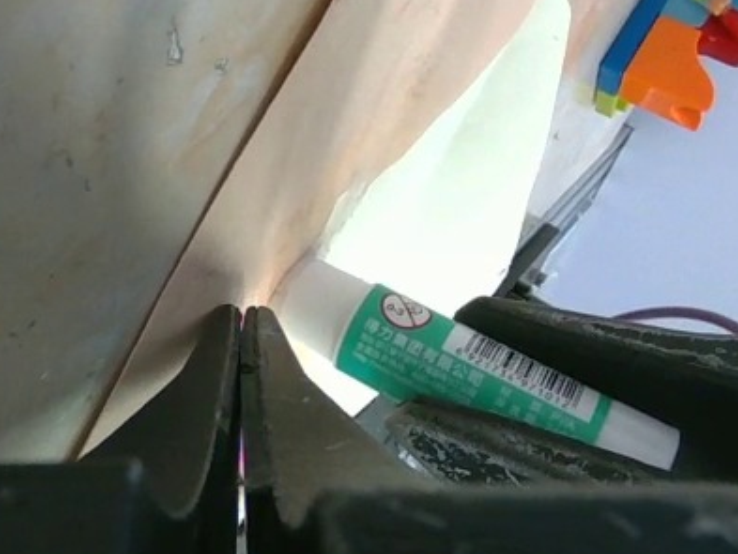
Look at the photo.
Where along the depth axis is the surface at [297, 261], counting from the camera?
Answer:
Close to 16.5 centimeters.
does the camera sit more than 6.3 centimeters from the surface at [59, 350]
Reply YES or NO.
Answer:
YES
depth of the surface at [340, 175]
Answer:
Close to 15.9 centimeters.
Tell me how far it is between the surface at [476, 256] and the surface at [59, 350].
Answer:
My estimate is 17.8 centimeters.
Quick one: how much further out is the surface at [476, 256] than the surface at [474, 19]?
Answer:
Something like 9.1 centimeters.
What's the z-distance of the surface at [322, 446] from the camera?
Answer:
Estimated at 8.9 centimeters.
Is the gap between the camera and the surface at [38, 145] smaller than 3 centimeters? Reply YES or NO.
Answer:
NO
